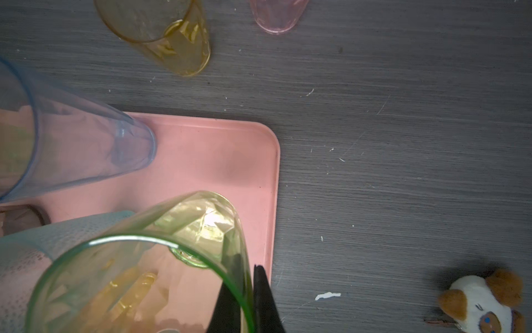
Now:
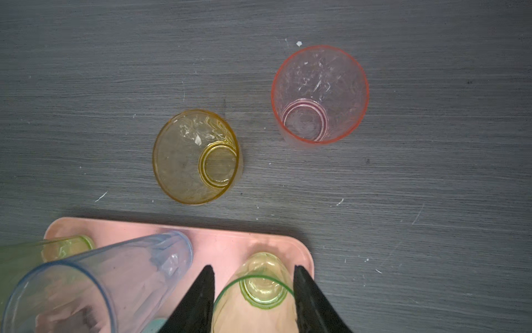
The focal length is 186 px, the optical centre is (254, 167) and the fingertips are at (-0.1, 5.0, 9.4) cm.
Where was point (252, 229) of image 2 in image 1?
[219, 117]
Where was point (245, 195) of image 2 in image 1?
[212, 85]
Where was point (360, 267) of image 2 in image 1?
[325, 157]
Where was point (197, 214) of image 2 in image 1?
[161, 105]
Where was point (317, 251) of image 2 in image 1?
[284, 142]
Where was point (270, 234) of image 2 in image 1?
[238, 120]
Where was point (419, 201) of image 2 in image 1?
[386, 91]
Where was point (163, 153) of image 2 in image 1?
out of view
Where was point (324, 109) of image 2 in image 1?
out of view
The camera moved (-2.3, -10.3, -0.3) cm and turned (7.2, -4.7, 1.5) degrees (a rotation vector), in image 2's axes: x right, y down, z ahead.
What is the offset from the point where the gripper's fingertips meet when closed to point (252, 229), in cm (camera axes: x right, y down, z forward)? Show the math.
Match in image 1: (219, 117)
Lens distortion: small, but non-square pixels can throw off triangulation
Estimated depth ≈ 25.1 cm
Right of the camera ≈ -0.3 cm
Down from the camera ≈ 7.8 cm
From the fingertips = (right, down, depth) − fingertips = (-0.3, 7.8, 25.1) − (-0.1, 5.0, 9.4) = (-0.2, 2.8, 15.7) cm
Would closing now pinch that exact spot? no
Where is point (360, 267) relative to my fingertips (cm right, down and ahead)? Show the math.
Match in image 1: (325, 157)
Lens distortion: small, but non-square pixels can throw off triangulation
Estimated depth ≈ 23.2 cm
Right of the camera ≈ 13.3 cm
Down from the camera ≈ 11.7 cm
From the fingertips = (right, down, depth) − fingertips = (13.3, 11.7, 23.2) − (-0.1, 5.0, 9.4) = (13.4, 6.7, 13.8) cm
Would closing now pinch that exact spot? no
